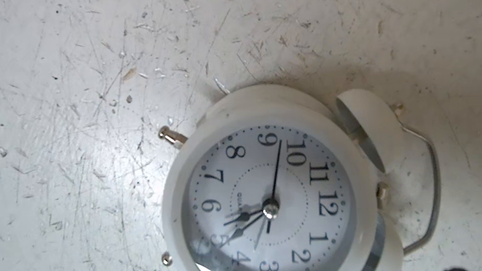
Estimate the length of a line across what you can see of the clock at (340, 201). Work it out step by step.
Physical span ≈ 13.2 cm
Edges: (162, 205), (439, 199)
Span in the image = √((439 - 162)² + (205 - 199)²) = 277 px
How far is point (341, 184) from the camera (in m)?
0.137
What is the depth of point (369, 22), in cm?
16.7
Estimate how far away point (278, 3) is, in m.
0.170
